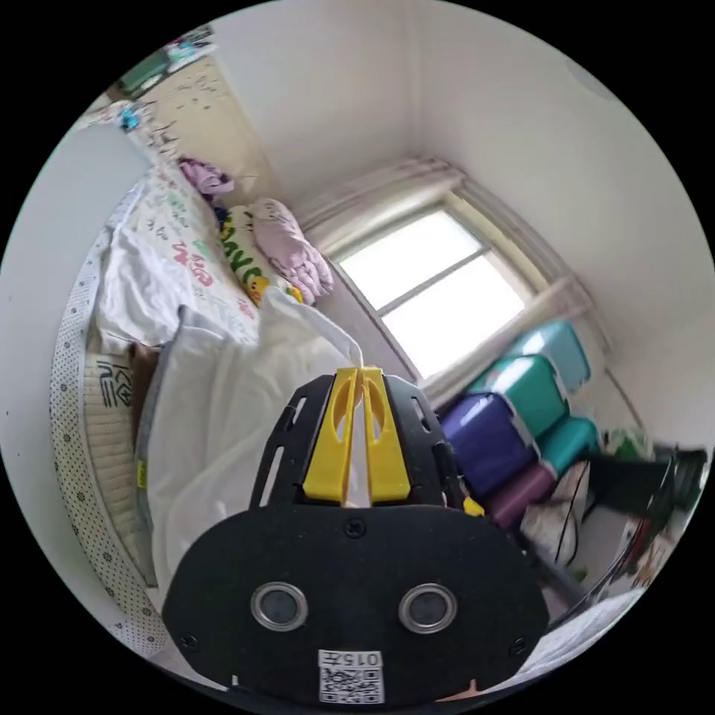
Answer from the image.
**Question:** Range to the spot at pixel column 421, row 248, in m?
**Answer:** 1.860m, roughly.

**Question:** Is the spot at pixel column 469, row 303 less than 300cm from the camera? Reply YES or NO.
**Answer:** YES

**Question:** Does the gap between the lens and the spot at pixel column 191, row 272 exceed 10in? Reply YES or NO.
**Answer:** YES

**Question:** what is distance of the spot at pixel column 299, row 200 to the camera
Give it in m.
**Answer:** 1.830m from the camera.

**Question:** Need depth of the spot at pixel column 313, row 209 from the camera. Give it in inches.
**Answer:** I'd estimate 68.1in.

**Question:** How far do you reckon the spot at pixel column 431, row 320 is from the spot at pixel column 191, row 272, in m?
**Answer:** Roughly 1.654m.

